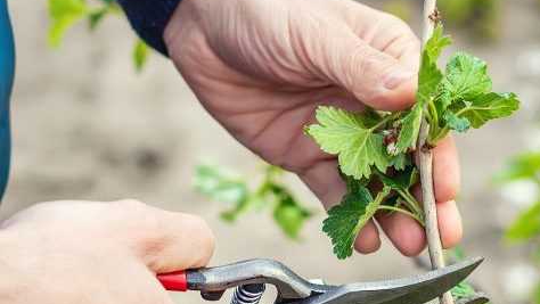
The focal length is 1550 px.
Judging from the image, the leaf cluster @ (x=398, y=138) is about 93 mm long.
